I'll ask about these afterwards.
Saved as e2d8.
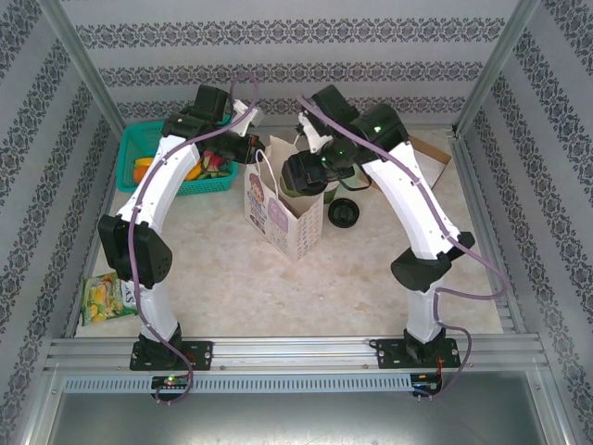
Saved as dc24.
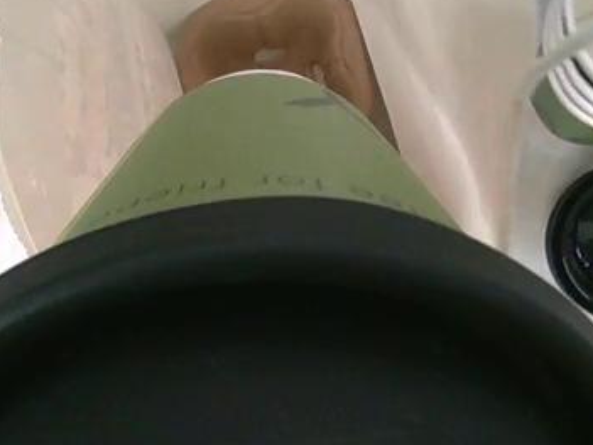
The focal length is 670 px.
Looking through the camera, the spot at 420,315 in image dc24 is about 2.4 in away.
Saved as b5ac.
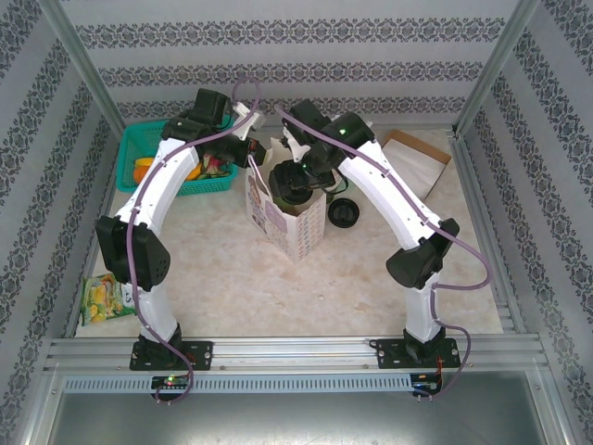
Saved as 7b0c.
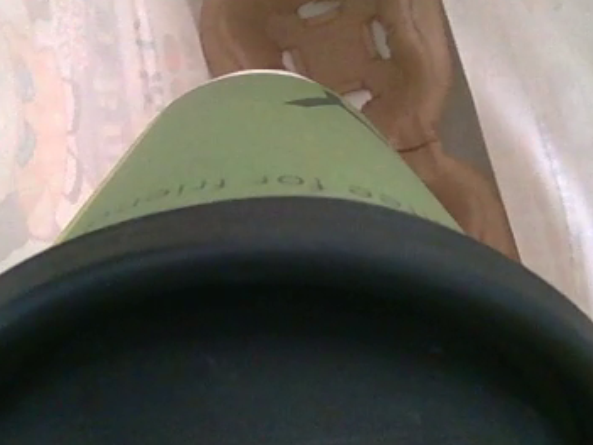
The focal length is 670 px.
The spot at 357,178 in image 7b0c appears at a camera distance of 3.1 in.
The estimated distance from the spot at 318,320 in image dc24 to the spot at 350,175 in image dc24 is 1.1 in.
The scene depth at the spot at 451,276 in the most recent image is 2.3 in.
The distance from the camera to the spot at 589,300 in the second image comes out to 14.4 in.
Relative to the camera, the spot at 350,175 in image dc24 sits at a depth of 3.2 in.
